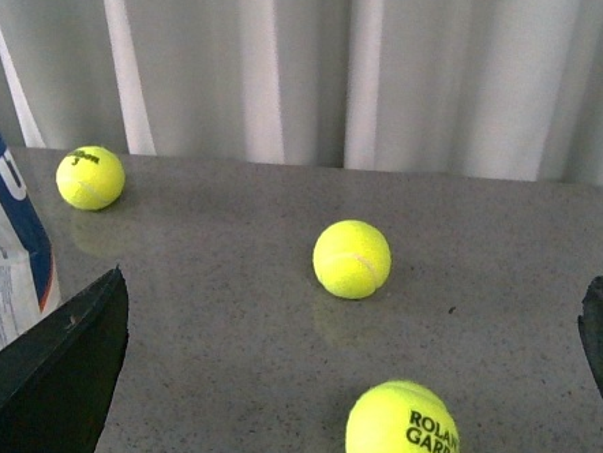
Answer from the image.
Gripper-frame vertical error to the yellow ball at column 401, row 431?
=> Go 0.211 meters down.
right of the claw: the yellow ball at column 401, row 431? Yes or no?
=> yes
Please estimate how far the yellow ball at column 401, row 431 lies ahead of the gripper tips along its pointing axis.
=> About 0.112 meters, forward only.
